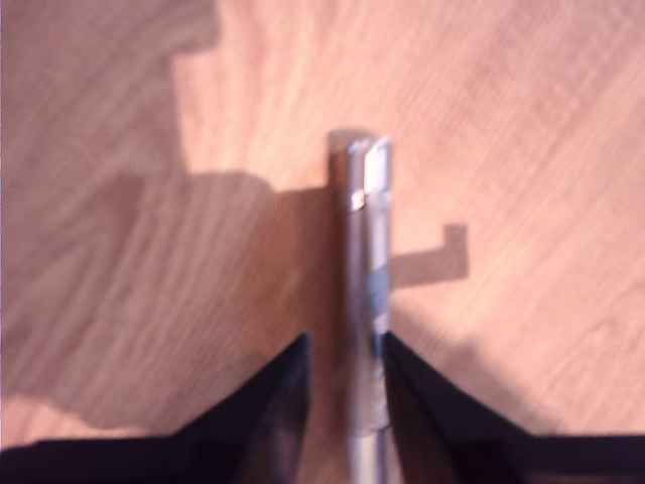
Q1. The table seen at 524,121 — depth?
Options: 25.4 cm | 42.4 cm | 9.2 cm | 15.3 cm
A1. 15.3 cm

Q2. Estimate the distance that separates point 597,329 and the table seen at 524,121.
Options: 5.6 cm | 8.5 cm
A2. 8.5 cm

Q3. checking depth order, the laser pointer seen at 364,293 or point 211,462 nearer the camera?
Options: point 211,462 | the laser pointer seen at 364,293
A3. point 211,462

